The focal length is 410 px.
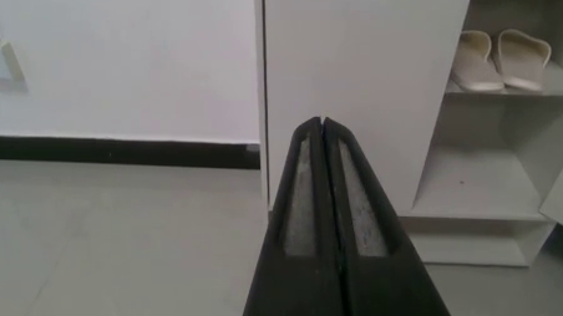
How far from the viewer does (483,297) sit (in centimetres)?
80.8

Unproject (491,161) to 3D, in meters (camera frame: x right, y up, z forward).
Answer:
(0.450, -0.006, 0.866)

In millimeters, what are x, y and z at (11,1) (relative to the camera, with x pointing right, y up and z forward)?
(-553, 321, 831)

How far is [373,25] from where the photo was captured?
531 mm

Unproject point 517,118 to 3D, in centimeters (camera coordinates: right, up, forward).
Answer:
(50.8, 8.5, 86.4)

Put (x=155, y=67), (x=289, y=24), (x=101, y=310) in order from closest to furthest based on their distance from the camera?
(x=289, y=24)
(x=101, y=310)
(x=155, y=67)

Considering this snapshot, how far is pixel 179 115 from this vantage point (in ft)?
3.228

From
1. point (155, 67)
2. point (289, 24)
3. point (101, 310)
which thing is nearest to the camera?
point (289, 24)

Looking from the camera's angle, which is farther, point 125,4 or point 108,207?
point 108,207

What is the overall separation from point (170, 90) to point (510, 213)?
2.489 feet

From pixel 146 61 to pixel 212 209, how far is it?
365 millimetres

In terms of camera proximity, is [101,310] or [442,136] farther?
[442,136]

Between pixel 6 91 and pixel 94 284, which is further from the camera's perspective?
pixel 6 91

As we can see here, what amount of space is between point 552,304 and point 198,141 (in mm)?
845

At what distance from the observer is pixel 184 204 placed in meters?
0.967

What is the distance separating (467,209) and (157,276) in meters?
0.622

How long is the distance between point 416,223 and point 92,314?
676 millimetres

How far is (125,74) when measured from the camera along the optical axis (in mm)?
921

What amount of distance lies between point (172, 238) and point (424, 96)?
1.973 ft

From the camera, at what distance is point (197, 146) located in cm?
102.4

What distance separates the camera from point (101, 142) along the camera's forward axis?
1.032 m

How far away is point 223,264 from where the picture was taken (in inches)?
33.40

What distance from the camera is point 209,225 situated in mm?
924
